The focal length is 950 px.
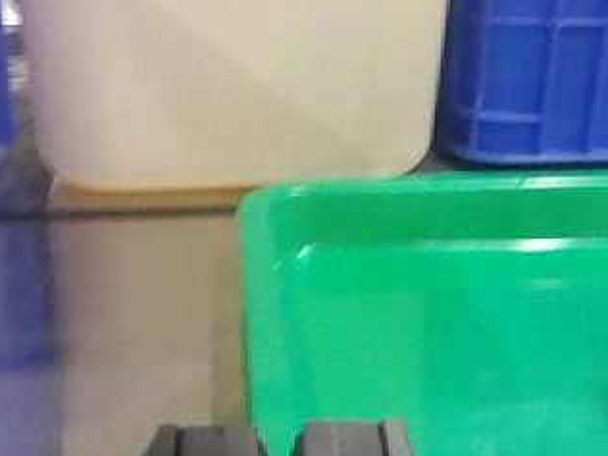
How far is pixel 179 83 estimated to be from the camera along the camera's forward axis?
0.480 meters

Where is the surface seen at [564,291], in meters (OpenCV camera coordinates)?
(0.111, 0.027, 0.408)

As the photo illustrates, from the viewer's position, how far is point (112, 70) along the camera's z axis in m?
0.474

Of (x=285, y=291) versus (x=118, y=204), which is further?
(x=118, y=204)

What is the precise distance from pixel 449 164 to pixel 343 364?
0.746 ft

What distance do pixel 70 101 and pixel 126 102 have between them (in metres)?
0.029

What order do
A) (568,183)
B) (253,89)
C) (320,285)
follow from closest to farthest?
(320,285) → (568,183) → (253,89)

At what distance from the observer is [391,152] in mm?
518

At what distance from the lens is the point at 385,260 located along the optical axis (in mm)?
433

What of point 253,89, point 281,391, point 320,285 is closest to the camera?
point 281,391

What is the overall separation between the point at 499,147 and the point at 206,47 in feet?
0.589

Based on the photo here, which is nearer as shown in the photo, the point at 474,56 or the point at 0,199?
the point at 0,199

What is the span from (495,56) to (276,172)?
0.449 feet

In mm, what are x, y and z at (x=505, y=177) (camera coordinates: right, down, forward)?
(95, -24, 453)

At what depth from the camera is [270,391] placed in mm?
283

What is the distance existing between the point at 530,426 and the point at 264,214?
0.488ft

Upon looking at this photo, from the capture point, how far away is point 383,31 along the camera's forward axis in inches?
19.08

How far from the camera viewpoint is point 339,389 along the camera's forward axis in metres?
0.337

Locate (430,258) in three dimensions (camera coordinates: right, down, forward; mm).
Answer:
(57, 14, 436)

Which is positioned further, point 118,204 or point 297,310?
point 118,204

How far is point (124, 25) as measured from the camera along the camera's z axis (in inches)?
18.30

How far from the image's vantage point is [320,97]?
0.493 m

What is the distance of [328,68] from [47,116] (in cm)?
14.9
